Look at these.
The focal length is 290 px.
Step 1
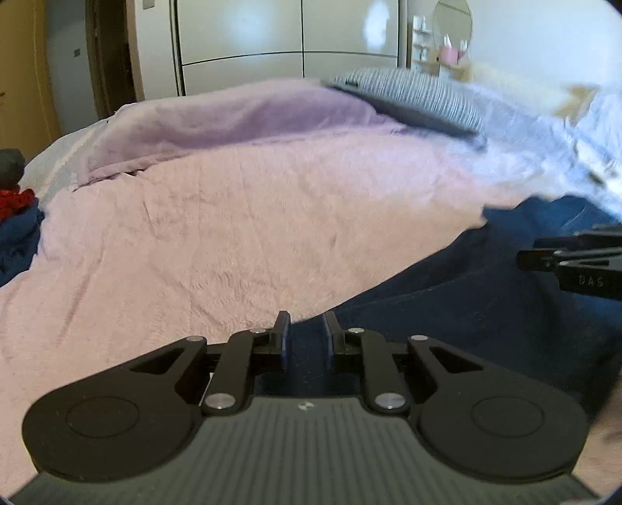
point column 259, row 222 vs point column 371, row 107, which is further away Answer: Point column 371, row 107.
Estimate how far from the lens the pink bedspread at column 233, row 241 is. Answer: About 0.300 m.
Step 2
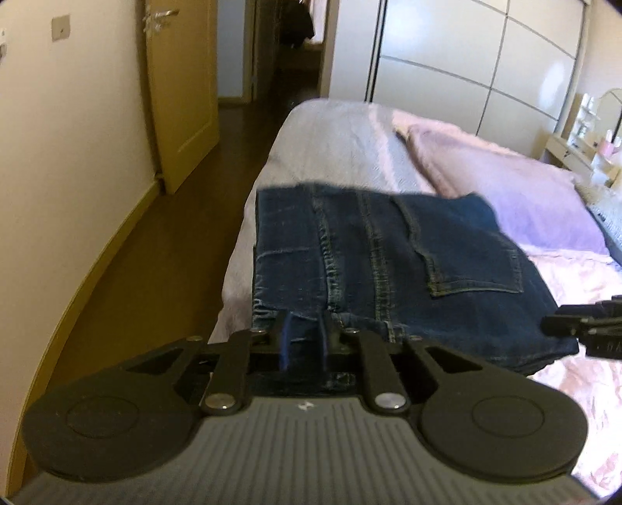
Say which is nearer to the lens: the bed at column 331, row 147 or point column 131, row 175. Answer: The bed at column 331, row 147.
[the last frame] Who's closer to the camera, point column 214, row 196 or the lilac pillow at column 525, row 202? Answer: The lilac pillow at column 525, row 202.
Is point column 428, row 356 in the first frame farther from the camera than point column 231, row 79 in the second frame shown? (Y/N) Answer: N.
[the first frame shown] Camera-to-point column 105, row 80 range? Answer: About 1.426 m.
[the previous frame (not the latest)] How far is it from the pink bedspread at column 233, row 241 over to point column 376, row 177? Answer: About 0.250 m.
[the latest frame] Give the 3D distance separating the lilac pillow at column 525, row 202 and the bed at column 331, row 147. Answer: About 0.481 m.
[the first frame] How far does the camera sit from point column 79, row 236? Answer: About 0.300 m.
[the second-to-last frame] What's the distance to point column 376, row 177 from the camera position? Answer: About 0.432 m.
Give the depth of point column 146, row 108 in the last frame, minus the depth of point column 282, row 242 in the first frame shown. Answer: 0.844 m.
